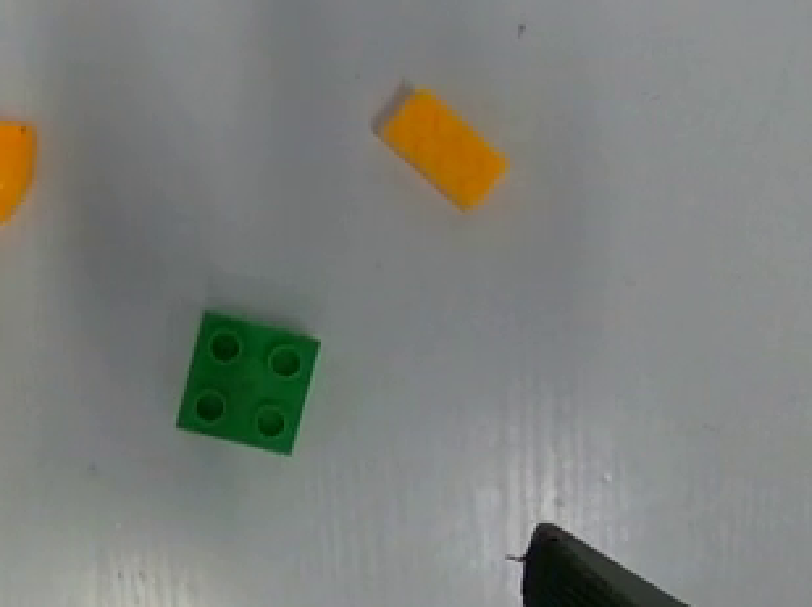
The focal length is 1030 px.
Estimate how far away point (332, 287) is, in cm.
28.5
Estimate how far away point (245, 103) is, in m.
0.280
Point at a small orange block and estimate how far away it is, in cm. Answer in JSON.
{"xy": [442, 143], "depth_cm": 27.7}
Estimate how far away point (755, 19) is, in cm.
28.2
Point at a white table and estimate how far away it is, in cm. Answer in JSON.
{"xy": [805, 179], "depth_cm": 28.7}
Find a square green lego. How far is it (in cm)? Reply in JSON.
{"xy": [248, 379], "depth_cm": 26.8}
